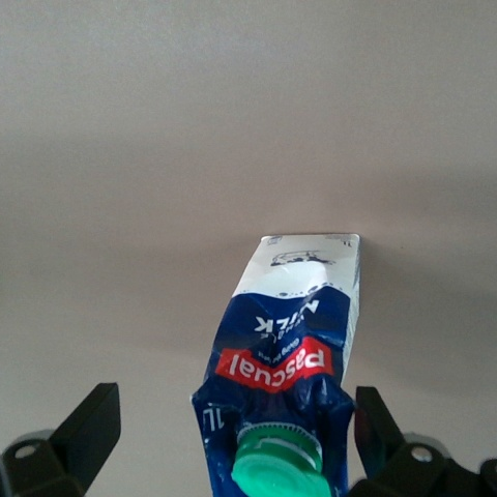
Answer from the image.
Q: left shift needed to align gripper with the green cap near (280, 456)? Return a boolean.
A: false
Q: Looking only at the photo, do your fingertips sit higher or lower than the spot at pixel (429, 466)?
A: higher
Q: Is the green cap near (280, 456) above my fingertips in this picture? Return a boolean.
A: false
